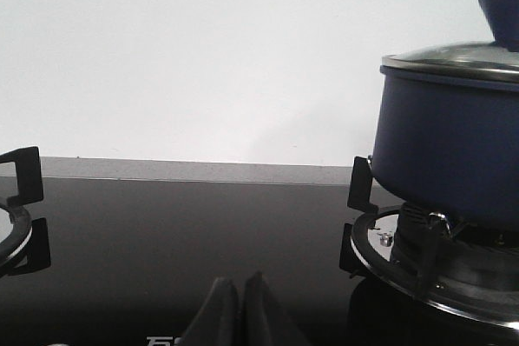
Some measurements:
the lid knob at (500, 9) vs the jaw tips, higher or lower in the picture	higher
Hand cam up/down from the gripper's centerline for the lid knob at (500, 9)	up
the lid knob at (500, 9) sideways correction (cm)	16.6 right
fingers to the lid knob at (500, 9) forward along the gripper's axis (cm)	19.5
